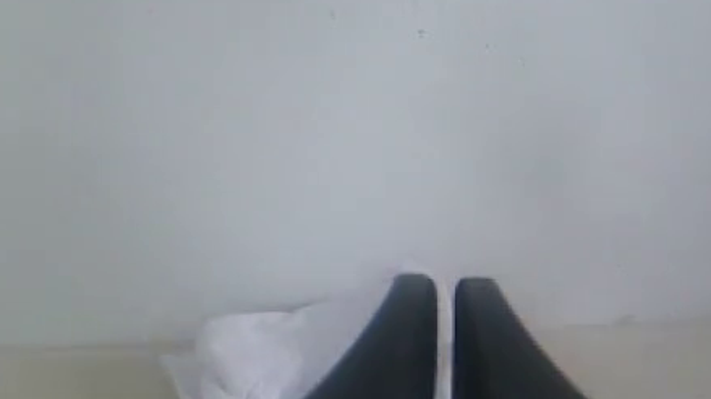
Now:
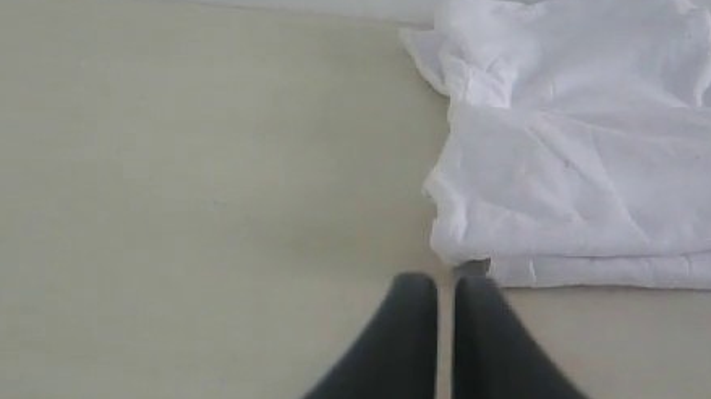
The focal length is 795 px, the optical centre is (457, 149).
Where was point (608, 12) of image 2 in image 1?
[362, 314]
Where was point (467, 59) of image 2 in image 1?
[226, 387]
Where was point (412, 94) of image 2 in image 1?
out of view
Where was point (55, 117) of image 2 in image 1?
out of view
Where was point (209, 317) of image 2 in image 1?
out of view
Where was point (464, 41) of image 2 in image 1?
[223, 367]
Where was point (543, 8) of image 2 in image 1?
[303, 316]
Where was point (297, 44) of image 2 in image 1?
[49, 390]
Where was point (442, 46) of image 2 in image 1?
[203, 374]
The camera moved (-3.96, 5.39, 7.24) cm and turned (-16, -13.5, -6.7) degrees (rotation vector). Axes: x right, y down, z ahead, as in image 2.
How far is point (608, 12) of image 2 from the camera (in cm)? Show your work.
In image 1: (362, 314)
Lens distortion: small
Without the rotation = (362, 314) rotated by (16, 13.5, 6.7) degrees = (546, 88)
Disparity in y = 88 - 12 = 76 px
Pixels from centre = 88 - 149 = -61 px
Depth = (focal length * move down - pixels from centre * move ahead) / disparity = (795 * 5.39 - (-61) * 7.24) / 76 = (4285.05 - (-441.64)) / 76 = 4726.69 / 76 = 62.2 cm
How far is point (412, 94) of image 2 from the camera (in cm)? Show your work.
In image 1: out of view, so can't triangulate
Estimated depth: about 58.3 cm
